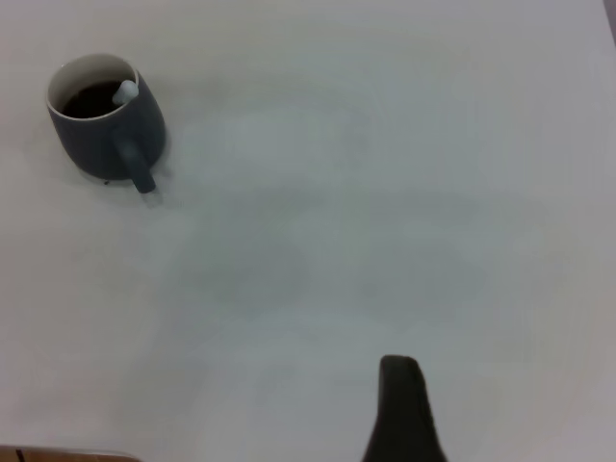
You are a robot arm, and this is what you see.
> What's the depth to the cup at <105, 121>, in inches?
Close to 19.5in.
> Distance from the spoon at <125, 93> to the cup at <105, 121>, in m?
Around 0.032m, point to point.
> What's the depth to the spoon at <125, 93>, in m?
About 0.508m.
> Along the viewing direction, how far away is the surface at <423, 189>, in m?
Roughly 0.556m from the viewpoint.
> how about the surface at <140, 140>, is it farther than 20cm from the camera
yep
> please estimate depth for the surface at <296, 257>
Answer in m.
About 0.519m.
